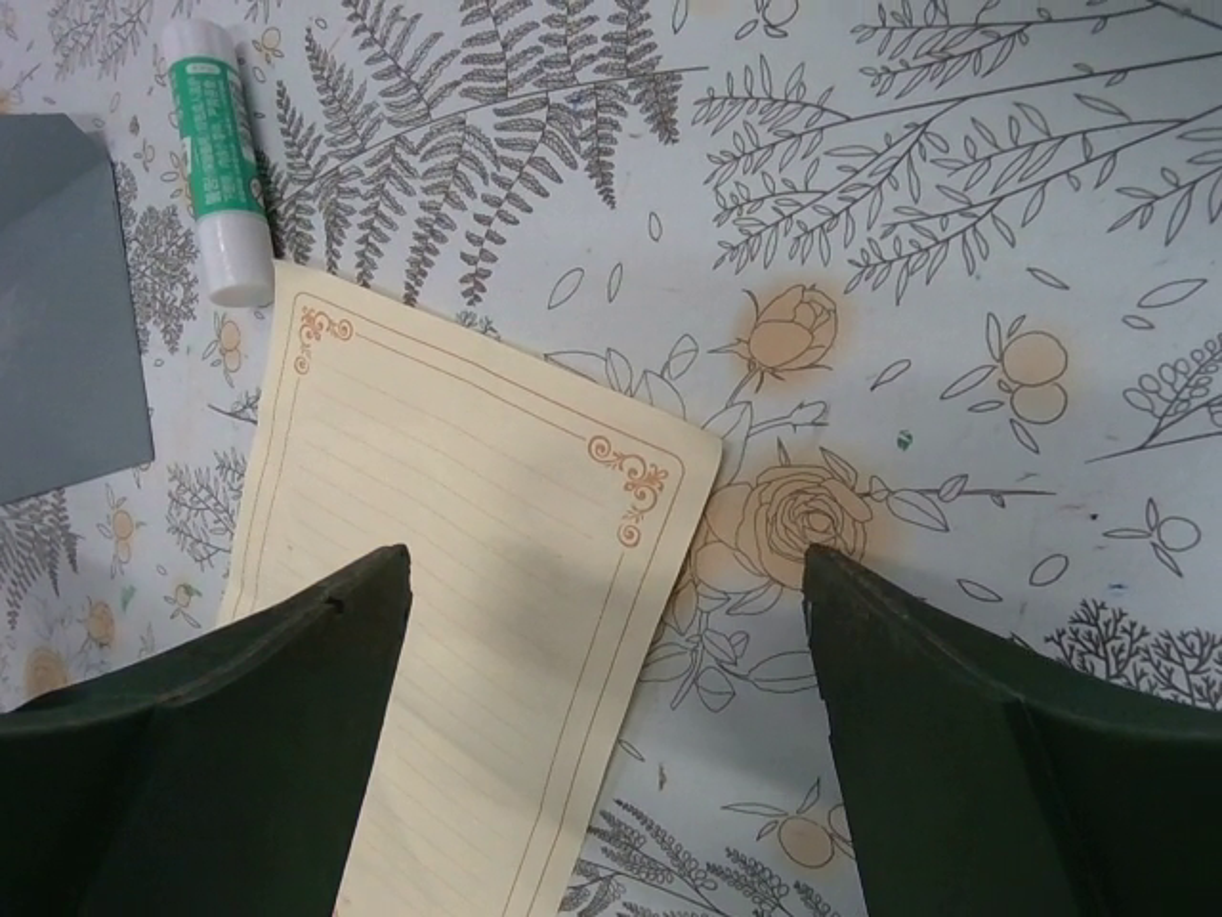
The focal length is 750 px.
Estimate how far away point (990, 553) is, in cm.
13.7
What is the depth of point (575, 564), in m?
0.18
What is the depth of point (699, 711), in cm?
16.7
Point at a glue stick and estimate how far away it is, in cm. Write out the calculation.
Position in the image: (201, 62)
Edge pixels: (186, 169), (253, 157)
Apparent span = sqrt((253 - 186)^2 + (169 - 157)^2) = 68 px
Physical span ≈ 1.9 cm
Depth = focal length * physical span / apparent span = 750 * 1.9 / 68 = 21.0 cm
